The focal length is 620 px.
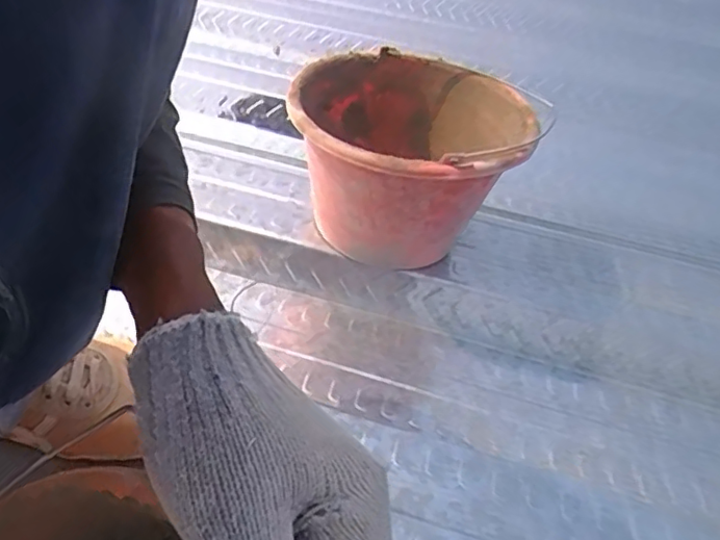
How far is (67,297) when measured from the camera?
286mm

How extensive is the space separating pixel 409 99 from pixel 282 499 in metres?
0.580

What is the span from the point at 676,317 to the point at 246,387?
0.592m

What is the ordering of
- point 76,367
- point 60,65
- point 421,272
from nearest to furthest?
point 60,65, point 76,367, point 421,272

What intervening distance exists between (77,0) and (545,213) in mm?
797

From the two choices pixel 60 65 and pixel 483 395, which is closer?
pixel 60 65

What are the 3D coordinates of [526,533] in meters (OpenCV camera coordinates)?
(0.121, 0.194, 0.475)

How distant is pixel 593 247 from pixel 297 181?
1.243 feet

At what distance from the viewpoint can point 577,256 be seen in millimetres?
735

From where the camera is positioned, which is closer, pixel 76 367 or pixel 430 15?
pixel 76 367

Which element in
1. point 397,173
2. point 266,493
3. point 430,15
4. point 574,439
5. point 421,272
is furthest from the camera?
point 430,15

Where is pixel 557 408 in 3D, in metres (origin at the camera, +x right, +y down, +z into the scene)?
(0.191, 0.136, 0.637)

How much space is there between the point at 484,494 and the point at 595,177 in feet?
2.000

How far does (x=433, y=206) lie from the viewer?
1.968ft

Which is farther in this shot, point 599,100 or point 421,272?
point 599,100

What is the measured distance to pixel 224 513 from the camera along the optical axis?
0.204 meters

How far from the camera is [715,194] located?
3.069 ft

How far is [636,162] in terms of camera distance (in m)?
0.986

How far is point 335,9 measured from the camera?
4.132ft

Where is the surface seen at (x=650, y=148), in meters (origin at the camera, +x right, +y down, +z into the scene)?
(0.426, -0.181, 0.971)

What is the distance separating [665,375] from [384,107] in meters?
0.408

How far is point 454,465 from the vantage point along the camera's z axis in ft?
1.655

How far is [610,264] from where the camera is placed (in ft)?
2.435
